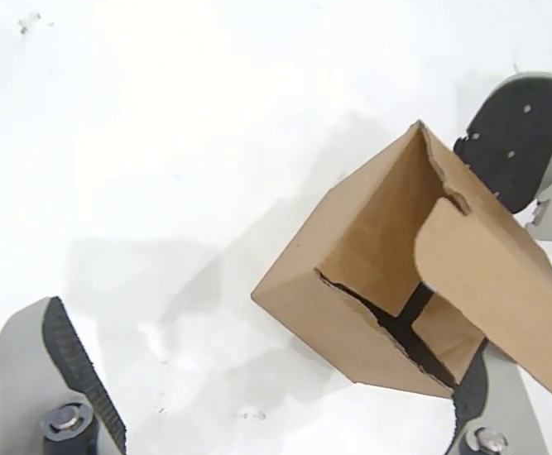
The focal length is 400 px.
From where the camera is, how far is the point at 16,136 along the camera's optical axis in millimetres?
190

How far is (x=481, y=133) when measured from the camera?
175 millimetres

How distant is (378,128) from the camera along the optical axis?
265 millimetres

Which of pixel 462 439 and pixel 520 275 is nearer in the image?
pixel 462 439

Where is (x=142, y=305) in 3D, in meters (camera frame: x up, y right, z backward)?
(-0.037, -0.064, -0.187)

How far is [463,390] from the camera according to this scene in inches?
3.65

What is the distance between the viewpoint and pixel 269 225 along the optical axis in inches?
8.72

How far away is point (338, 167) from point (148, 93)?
0.110 m

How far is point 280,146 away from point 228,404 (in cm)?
14.4

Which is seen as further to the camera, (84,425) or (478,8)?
(478,8)

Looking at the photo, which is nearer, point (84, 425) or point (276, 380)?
point (84, 425)

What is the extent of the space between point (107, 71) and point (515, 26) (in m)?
0.309

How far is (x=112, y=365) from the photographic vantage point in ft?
0.574

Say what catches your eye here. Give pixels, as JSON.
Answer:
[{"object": "carton", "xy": [391, 267]}]

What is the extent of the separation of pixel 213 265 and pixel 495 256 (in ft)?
0.438

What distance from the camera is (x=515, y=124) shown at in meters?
0.170

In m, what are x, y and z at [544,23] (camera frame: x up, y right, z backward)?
(0.168, 0.221, -0.354)

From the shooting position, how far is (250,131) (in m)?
0.233
